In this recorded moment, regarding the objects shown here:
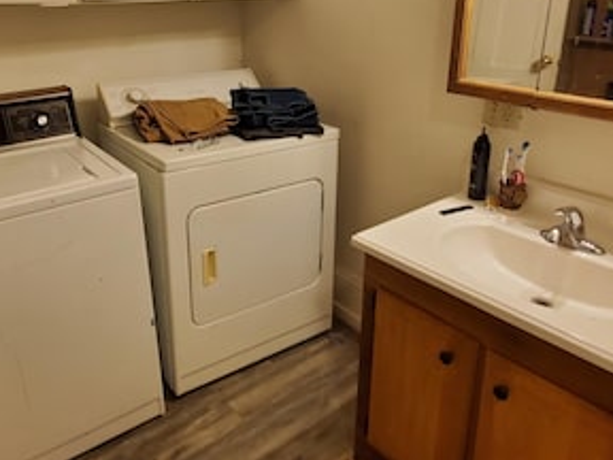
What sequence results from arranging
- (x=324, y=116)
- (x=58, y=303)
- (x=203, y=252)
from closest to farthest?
1. (x=58, y=303)
2. (x=203, y=252)
3. (x=324, y=116)

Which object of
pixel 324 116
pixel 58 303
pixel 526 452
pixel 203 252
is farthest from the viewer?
pixel 324 116

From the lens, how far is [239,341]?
2178mm

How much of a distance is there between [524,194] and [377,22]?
2.69 ft

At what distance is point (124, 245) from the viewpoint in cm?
167

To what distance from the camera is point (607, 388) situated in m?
1.16

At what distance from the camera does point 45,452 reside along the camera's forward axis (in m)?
1.78

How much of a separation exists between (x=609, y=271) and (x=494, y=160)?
496mm

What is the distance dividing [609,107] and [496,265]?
0.51 m

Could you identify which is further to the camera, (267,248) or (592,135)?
(267,248)

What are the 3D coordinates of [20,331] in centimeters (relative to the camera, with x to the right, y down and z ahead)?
(-82, 27, 156)

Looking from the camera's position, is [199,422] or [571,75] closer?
[571,75]

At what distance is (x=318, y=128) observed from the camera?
2.05m

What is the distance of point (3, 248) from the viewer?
1.43 meters

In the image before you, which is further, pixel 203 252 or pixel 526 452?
pixel 203 252

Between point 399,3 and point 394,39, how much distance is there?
5.0 inches

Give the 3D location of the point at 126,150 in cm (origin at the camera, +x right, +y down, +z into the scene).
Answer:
(-65, -30, 188)

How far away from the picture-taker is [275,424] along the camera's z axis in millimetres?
2035

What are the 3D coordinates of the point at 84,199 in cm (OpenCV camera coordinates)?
(-65, -10, 153)

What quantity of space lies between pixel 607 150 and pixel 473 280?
560 millimetres

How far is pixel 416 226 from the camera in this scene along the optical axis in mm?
1587

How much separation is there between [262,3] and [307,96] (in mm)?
583

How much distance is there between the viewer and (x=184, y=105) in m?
1.97
